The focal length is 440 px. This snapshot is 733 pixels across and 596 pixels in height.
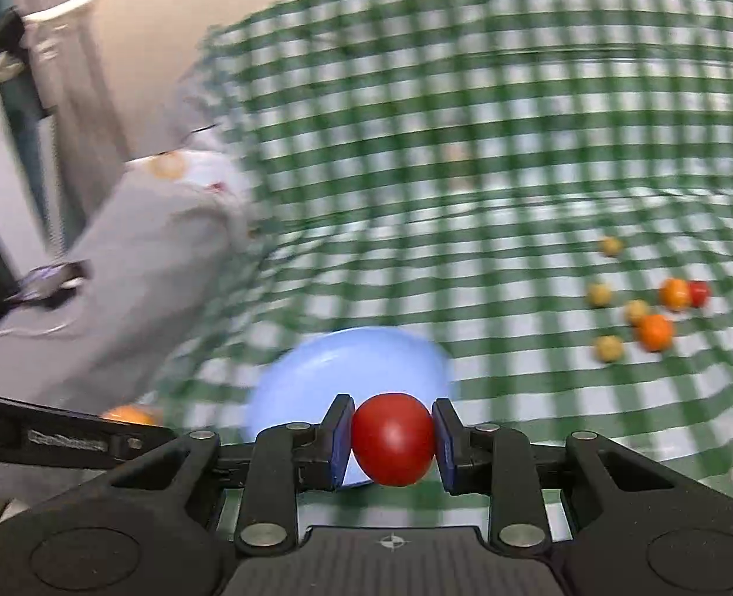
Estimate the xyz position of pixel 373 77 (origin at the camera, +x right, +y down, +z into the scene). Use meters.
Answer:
(0.007, -0.357, 0.648)

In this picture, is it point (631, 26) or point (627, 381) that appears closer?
point (627, 381)

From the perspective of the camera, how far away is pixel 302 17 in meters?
0.638

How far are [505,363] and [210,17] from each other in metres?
0.938

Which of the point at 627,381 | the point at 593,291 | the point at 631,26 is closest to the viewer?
the point at 627,381

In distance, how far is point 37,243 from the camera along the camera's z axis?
0.934m

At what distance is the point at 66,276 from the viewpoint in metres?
0.423

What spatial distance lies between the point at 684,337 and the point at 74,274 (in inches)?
26.44

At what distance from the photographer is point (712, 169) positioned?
55.0cm

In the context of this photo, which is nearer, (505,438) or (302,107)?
(505,438)

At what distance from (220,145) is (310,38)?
245mm

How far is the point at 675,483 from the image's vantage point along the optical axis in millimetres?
61

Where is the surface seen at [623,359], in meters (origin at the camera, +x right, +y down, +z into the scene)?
(0.248, 0.060, 0.371)

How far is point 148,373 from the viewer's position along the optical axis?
1.598 ft

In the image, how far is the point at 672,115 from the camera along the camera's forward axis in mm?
541

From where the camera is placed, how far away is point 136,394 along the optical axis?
46.1cm

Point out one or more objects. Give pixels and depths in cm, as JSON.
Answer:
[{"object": "red tomato", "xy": [392, 447], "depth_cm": 12.1}]
